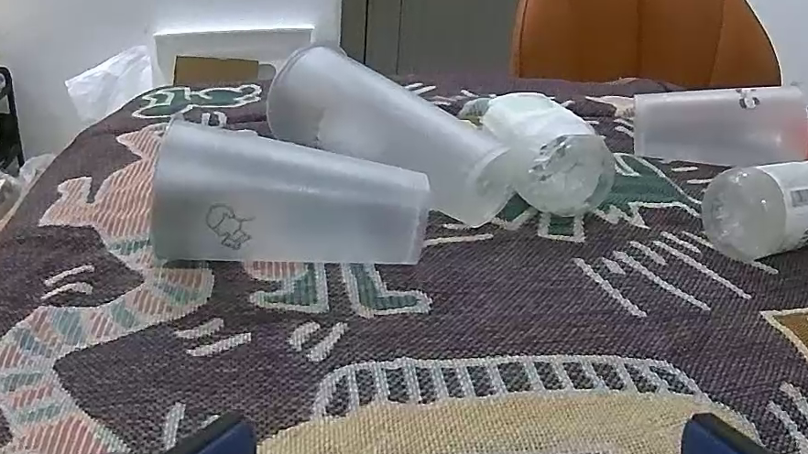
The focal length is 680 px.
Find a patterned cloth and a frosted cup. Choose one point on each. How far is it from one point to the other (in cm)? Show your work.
Patterned cloth: at (470, 421), depth: about 28.7 cm
Frosted cup: at (231, 194), depth: about 33.7 cm
Offset across the image: about 16.1 cm
Depth offset = 33.7 - 28.7 = 5.0 cm
Total distance = sqrt(offset across the image^2 + depth offset^2) = sqrt(16.1^2 + 5.0^2) = 16.9 cm
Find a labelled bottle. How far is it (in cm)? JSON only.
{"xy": [765, 210], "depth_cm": 40.3}
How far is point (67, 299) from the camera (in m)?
0.325
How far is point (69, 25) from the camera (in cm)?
157.2
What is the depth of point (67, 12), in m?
1.554
